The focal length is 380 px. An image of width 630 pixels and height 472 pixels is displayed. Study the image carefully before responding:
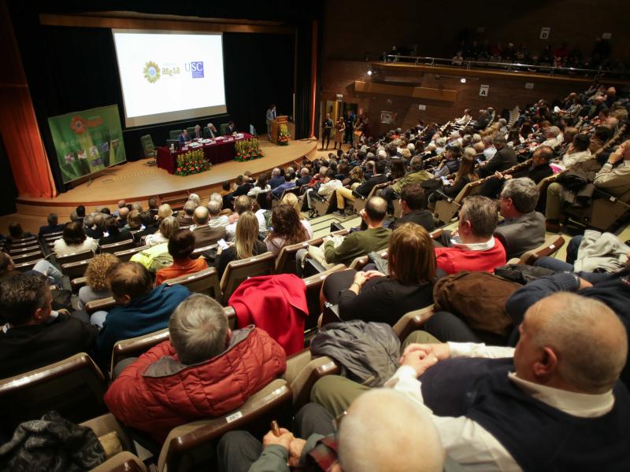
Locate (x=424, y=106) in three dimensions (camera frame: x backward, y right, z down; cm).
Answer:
(-1382, 393, -467)

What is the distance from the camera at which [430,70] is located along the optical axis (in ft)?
43.5

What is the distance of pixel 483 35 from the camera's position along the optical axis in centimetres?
1435

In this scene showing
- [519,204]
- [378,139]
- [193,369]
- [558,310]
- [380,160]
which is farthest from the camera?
[378,139]

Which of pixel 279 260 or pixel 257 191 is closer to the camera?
pixel 279 260

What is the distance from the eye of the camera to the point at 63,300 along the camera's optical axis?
121 inches

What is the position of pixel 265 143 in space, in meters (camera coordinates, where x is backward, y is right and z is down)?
(-14.52, -1.86, -3.49)

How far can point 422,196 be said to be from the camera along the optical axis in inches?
139

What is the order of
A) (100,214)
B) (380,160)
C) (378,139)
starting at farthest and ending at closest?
(378,139), (380,160), (100,214)

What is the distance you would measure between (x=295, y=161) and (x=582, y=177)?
31.3 feet

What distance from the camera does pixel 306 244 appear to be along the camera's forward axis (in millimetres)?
3342

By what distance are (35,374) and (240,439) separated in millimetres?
1043

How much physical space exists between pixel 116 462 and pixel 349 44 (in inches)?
630

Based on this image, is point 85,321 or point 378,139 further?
point 378,139

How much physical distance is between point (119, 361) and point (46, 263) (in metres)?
2.42

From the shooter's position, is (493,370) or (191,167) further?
(191,167)

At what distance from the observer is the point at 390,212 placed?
17.9ft

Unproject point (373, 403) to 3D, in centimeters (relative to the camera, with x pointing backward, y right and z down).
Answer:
(-90, 14, 39)

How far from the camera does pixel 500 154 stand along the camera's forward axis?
515cm

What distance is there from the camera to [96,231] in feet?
18.1

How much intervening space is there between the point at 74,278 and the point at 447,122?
12504 millimetres

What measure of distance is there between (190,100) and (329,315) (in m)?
12.1

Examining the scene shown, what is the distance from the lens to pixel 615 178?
3.85 metres
